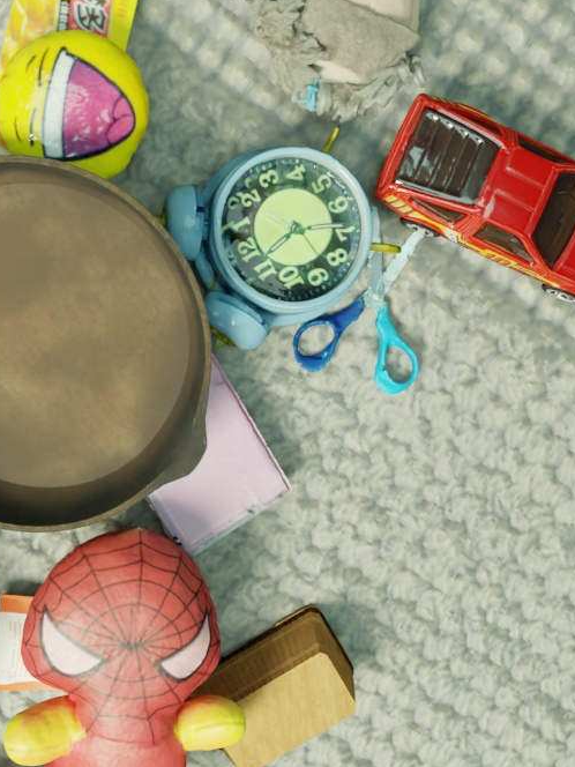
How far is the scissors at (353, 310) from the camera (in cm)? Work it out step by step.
Edge pixels: (412, 232), (411, 385)
Physical size across the line of sight ≈ 10.3 cm
Apparent size = sqrt((412 - 411)^2 + (385 - 232)^2) = 153 px
Focal length ≈ 1060 px
Depth = focal length * physical size / apparent size = 1060 * 10.3 / 153 = 71.4 cm
